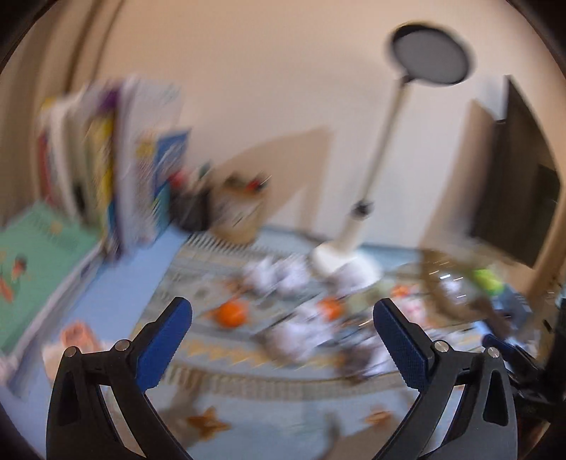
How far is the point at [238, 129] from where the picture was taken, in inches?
16.2 inches
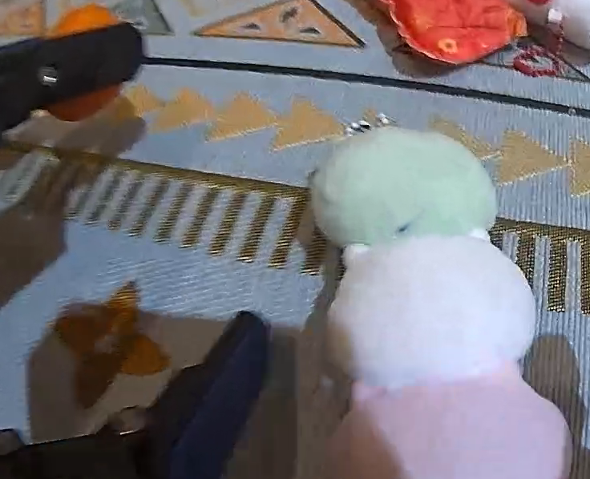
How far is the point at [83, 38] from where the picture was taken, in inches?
5.0 inches
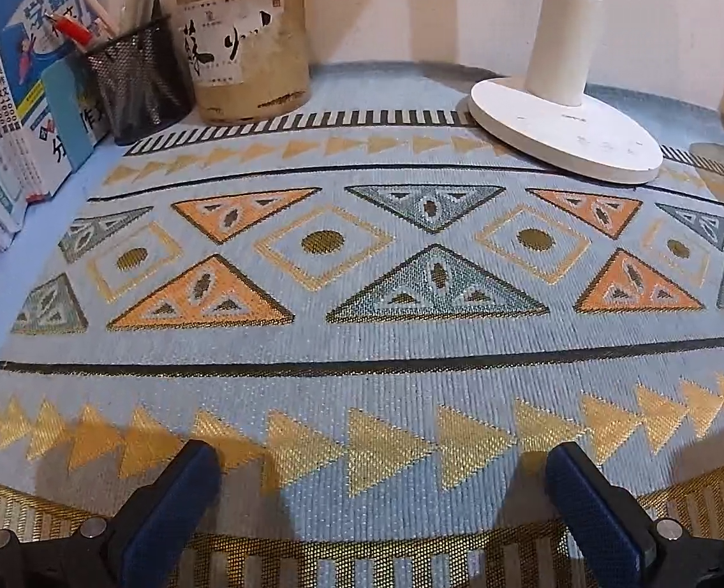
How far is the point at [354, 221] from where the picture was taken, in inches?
7.2 inches
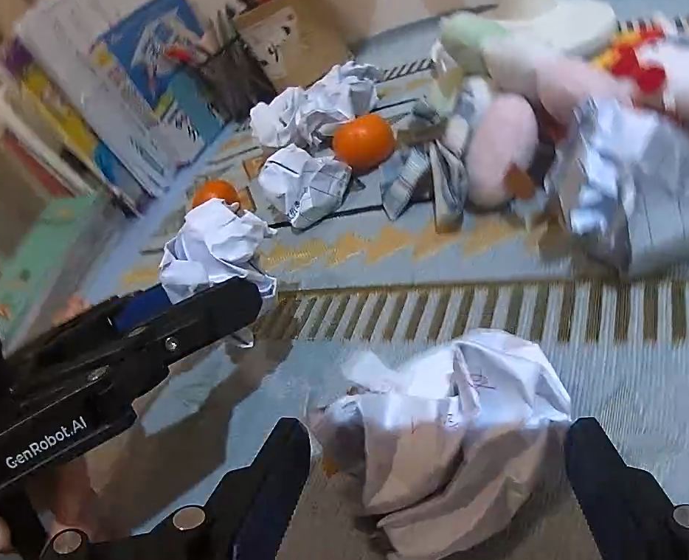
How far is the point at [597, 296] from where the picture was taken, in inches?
5.9 inches
